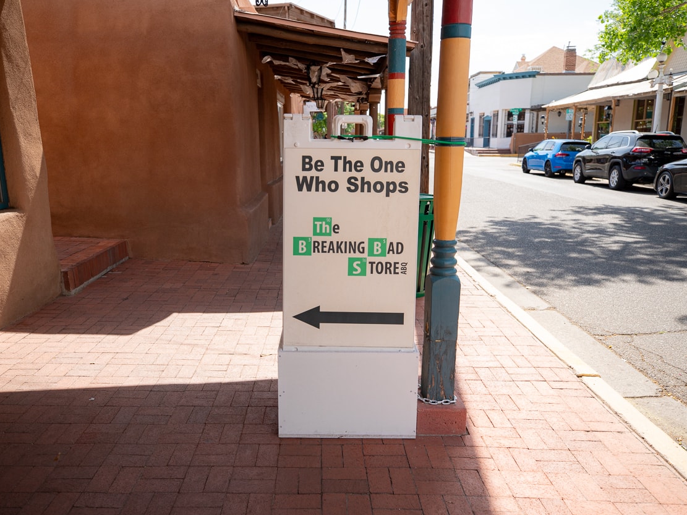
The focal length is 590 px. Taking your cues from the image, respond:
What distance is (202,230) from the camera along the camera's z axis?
8.05 meters

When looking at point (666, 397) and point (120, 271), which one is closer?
point (666, 397)

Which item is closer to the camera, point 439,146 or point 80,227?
point 439,146

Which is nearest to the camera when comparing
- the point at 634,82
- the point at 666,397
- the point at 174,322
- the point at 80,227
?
the point at 666,397

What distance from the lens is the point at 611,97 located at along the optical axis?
83.6ft

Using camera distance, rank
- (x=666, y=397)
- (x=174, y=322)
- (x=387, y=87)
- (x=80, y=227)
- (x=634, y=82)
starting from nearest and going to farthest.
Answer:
(x=666, y=397) < (x=174, y=322) < (x=387, y=87) < (x=80, y=227) < (x=634, y=82)

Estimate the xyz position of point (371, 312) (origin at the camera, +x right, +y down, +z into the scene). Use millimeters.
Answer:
(157, 316, 3413)

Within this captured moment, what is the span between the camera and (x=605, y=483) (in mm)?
3175

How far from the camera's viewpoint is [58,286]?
20.2 feet

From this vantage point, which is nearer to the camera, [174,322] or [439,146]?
[439,146]

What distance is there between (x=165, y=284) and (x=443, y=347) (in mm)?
4365

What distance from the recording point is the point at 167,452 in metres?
3.29

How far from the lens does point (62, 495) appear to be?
288 cm

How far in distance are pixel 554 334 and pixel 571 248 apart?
415cm

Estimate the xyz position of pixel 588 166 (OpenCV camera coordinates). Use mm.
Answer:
(7857, -2910, 19566)

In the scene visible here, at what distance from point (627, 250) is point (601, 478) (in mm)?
6876

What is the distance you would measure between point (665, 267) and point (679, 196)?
31.2 feet

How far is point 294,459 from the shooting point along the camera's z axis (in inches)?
129

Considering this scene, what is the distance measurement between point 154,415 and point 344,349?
1.33m

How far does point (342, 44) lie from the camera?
778cm

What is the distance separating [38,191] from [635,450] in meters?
5.54

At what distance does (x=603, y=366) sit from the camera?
494cm

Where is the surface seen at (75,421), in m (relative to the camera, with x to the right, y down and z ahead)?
(-1.68, 1.02, 3.62)
